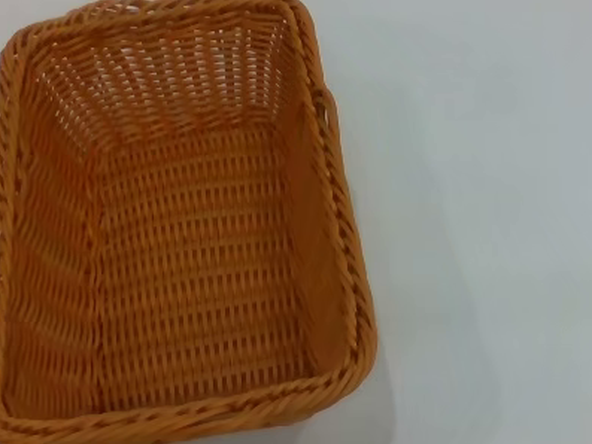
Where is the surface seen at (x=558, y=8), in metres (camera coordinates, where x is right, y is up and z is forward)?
(0.195, 0.158, 0.681)

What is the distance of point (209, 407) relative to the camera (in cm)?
41.5

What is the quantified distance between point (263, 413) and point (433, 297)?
0.171 metres

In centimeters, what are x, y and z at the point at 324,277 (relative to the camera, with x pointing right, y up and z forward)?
(1.5, -3.0, 49.0)

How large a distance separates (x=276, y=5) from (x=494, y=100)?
0.541 feet

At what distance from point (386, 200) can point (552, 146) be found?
0.118m

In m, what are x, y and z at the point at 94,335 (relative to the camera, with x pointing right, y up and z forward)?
(-0.118, -0.067, 0.537)

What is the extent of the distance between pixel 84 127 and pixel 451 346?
0.287 meters

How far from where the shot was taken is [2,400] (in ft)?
1.413

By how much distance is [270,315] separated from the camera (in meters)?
0.537

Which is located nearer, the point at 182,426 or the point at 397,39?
the point at 182,426

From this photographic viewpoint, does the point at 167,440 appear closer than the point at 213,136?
Yes

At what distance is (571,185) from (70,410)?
336 mm

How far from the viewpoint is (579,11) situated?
0.677 m

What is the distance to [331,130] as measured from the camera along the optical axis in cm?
51.9

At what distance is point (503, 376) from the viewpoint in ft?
1.655

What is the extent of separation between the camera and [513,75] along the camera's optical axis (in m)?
0.644

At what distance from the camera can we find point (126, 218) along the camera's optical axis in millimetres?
592

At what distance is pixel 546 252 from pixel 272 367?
183mm

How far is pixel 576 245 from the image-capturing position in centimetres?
55.3

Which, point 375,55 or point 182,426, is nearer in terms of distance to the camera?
point 182,426
